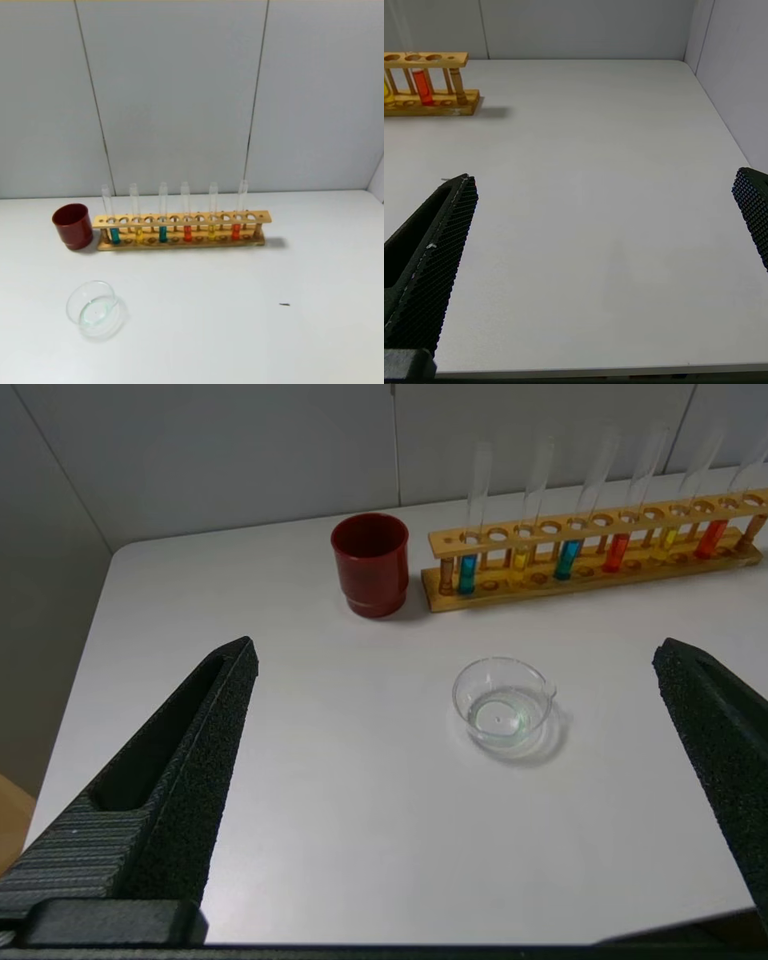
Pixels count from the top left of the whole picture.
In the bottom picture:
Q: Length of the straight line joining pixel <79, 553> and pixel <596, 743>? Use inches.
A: About 27.8 in, straight-line.
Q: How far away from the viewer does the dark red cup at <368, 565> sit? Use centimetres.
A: About 51.6 cm.
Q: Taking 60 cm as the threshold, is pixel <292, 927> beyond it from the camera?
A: no
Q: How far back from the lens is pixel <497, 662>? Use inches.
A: It's about 20.7 in away.
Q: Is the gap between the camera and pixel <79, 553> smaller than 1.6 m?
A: yes
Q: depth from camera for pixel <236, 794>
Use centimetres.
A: Close to 46.3 cm.
